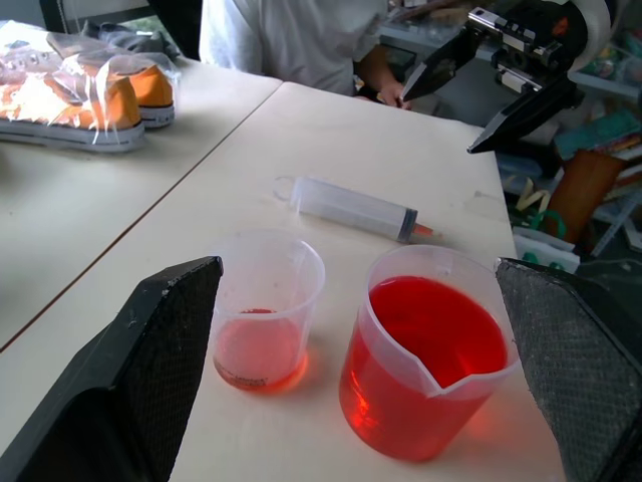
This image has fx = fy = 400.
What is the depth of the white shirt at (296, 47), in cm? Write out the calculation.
Actual size ≈ 42.4 cm
Endpoints: (200, 47), (372, 47)
Apparent size = 372 − 200 = 172 px
Distance from the camera = focal length × actual size ÷ apparent size = 400 × 42.4 ÷ 172 = 98.6 cm
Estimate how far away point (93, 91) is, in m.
0.441
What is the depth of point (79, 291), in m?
0.303
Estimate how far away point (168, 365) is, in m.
0.070
